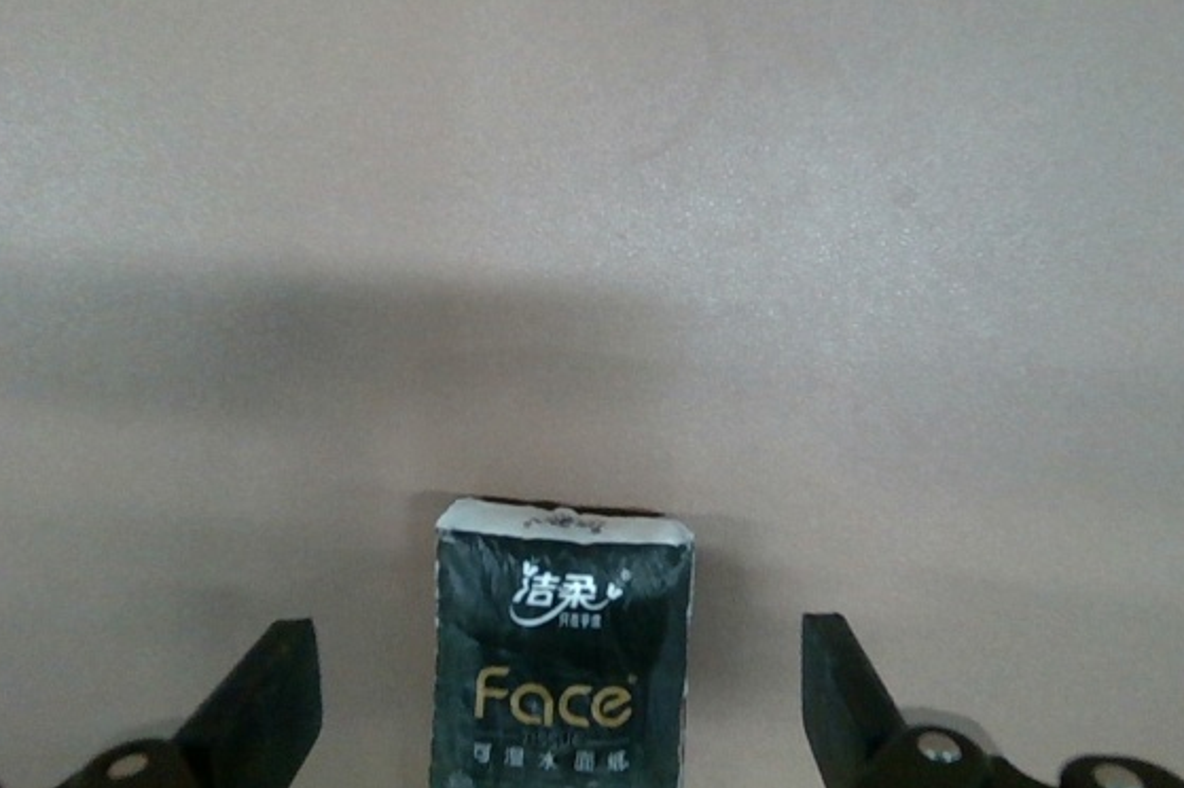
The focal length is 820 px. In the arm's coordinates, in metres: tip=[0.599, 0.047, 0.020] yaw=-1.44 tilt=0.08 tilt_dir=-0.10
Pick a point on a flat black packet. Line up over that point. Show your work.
Flat black packet: at (558, 681)
Going straight down, the gripper lands at: (560, 632)
Offset right in the picture ≈ 0.000 m
Offset up in the picture ≈ -0.010 m
Picture right, in the arm's axes = (cos(yaw), sin(yaw)) = (cos(-1.44), sin(-1.44)) = (0.130, -0.991)
Picture up, in the arm's axes = (-sin(yaw), cos(yaw)) = (0.991, 0.130)
Move = offset right · picture right + offset up · picture up = 0.000 · (0.130, -0.991) + (-0.010) · (0.991, 0.130) = (-0.010, -0.001) m
Target = tip + move = (0.599, 0.047) + (-0.010, -0.001) = (0.589, 0.046) m
Distance to move = √((-0.010)² + (-0.001)²) = 0.010 m
Already lined up (within 0.02 m)? 0.010 < 0.02, so yes
